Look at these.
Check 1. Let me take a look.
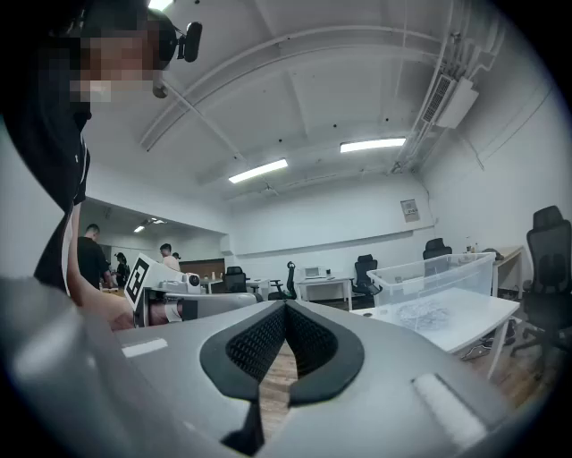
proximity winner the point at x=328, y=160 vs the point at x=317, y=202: the point at x=328, y=160
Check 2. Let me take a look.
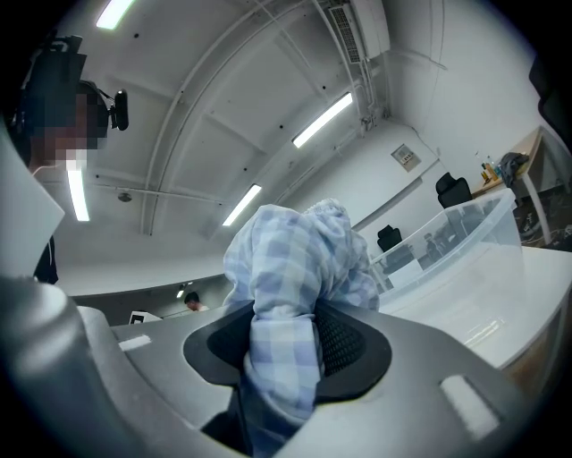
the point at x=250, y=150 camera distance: 7.5 feet
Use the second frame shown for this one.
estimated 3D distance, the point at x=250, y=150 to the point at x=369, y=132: 9.1 feet
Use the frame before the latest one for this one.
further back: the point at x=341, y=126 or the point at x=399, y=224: the point at x=399, y=224
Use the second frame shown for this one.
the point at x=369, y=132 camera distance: 8.1 feet
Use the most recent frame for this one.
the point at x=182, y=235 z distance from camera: 10.0 feet
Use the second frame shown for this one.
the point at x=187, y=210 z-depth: 8.6 feet
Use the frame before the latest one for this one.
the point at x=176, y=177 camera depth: 7.9 feet
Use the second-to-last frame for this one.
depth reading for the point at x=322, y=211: 11.0 feet
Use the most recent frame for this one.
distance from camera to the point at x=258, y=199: 11.3 feet
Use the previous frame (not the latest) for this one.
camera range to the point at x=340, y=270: 10.1 feet
